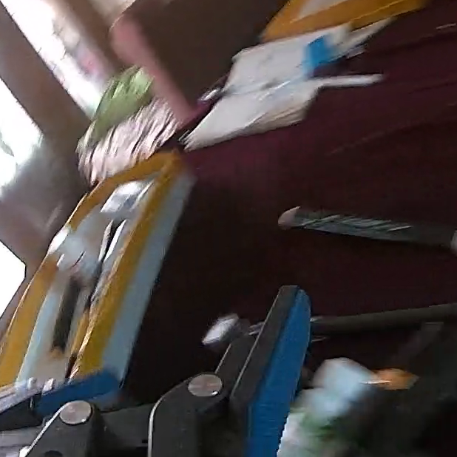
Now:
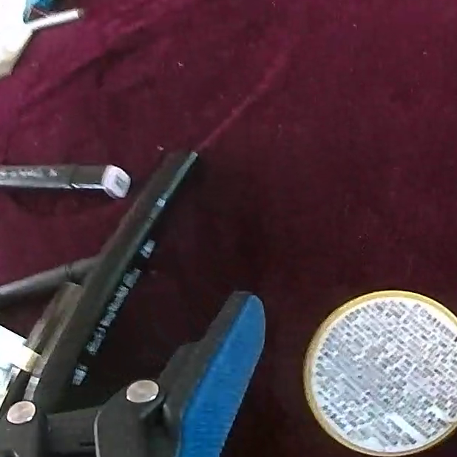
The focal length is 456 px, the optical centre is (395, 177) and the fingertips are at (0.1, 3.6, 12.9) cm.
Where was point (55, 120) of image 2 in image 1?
[371, 177]
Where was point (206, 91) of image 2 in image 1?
out of view
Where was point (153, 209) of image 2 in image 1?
out of view
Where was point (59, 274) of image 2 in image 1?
[416, 314]
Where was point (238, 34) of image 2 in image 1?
out of view
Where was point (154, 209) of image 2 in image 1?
out of view
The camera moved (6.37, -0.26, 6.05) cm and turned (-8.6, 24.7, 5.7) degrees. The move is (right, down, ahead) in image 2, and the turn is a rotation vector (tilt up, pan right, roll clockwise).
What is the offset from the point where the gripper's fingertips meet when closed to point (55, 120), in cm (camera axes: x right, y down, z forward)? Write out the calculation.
In image 1: (371, 177)
Lens distortion: too large to triangulate
Depth by eye: about 22.9 cm
Right of the camera: about -21.7 cm
Down from the camera: about -3.7 cm
Offset = (right, down, depth) - fingertips = (-21.7, -3.7, 22.9) - (0.1, 3.6, 12.9) = (-21.8, -7.3, 10.0) cm
If I closed now, would that point be between the fingertips? no
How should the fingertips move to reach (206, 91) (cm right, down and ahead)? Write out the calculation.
In image 1: out of view, so can't triangulate
Depth by eye: about 21.1 cm
Right of the camera: about -9.4 cm
Down from the camera: about -4.3 cm
Offset = (right, down, depth) - fingertips = (-9.4, -4.3, 21.1) - (0.1, 3.6, 12.9) = (-9.5, -7.9, 8.2) cm
If I closed now, would that point be between the fingertips? no
